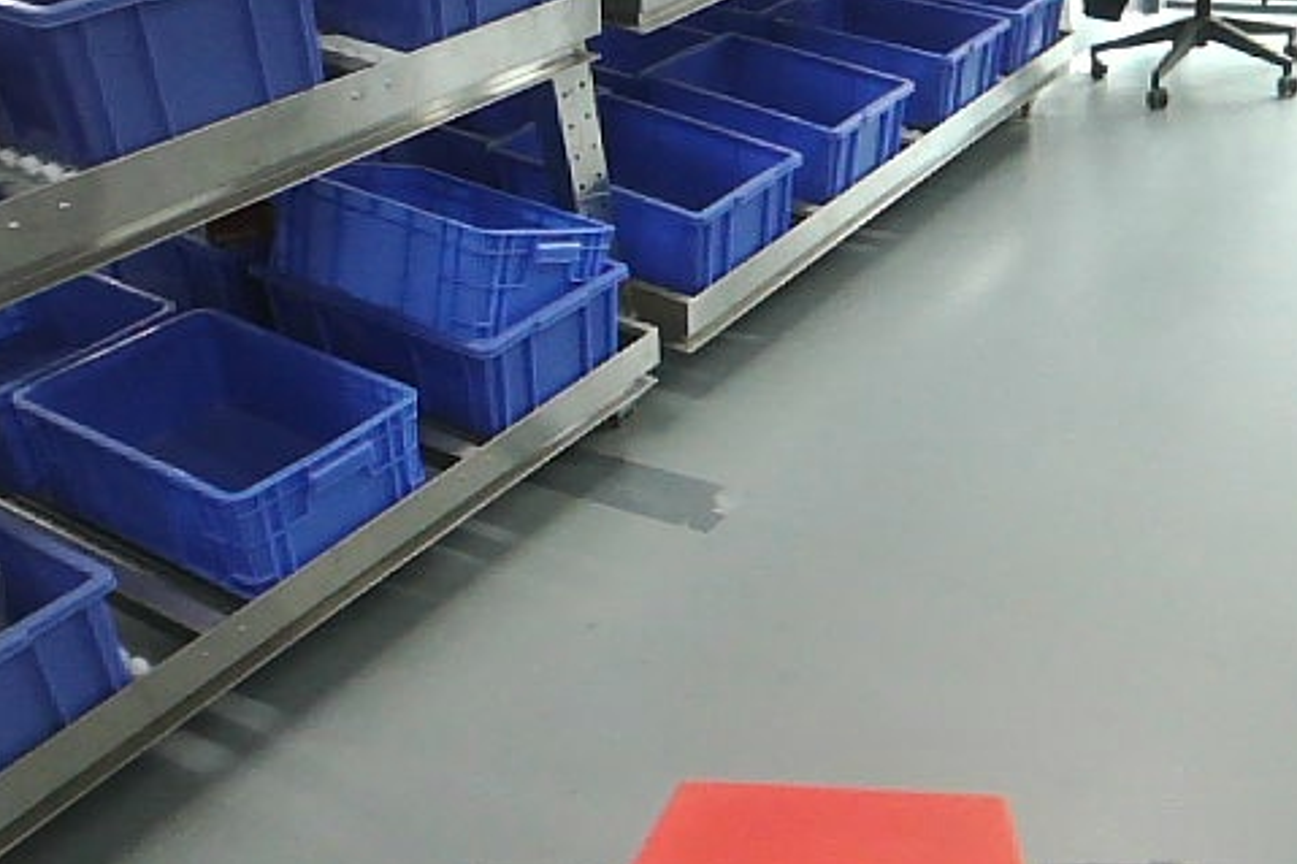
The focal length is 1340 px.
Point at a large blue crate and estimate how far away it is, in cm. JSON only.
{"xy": [835, 112], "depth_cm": 288.3}
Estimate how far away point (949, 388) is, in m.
2.473
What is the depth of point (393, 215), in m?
1.881
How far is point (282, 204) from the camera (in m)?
1.928
